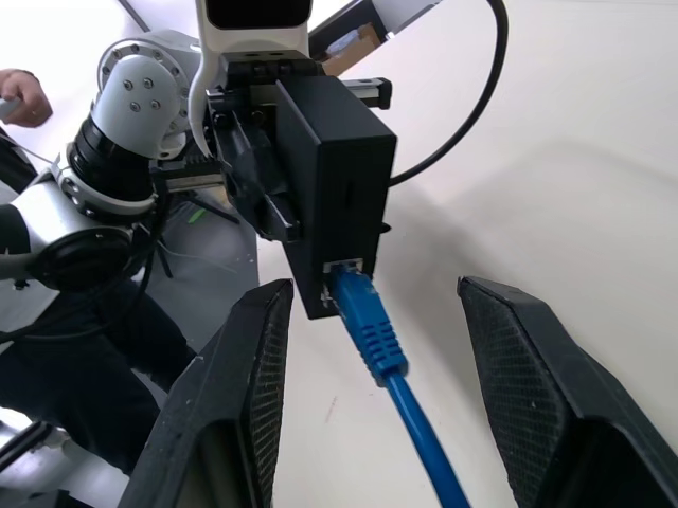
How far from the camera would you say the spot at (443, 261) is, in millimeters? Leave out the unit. 261
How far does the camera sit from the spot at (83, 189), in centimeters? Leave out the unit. 25.6
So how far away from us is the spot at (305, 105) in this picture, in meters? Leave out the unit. 0.112
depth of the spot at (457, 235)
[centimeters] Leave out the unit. 27.1
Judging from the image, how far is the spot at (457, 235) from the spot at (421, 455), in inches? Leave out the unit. 8.1
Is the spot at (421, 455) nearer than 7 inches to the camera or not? yes
